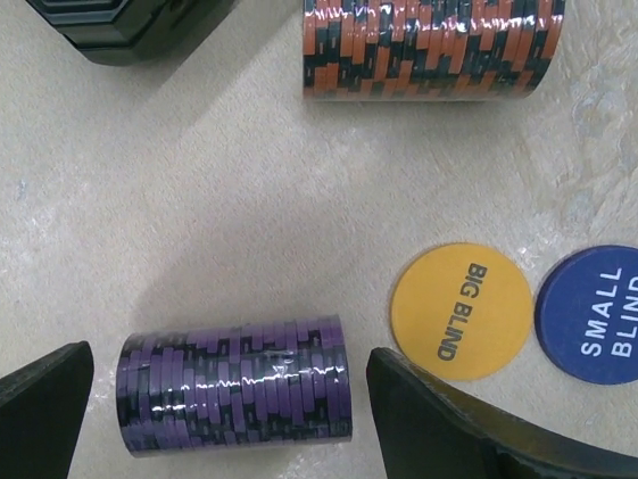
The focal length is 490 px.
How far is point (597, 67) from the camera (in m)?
0.160
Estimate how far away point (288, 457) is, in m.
0.181
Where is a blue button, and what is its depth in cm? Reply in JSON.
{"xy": [613, 310], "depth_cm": 16.5}
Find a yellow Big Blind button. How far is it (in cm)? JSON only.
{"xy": [462, 292], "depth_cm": 16.8}
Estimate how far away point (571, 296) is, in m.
0.166
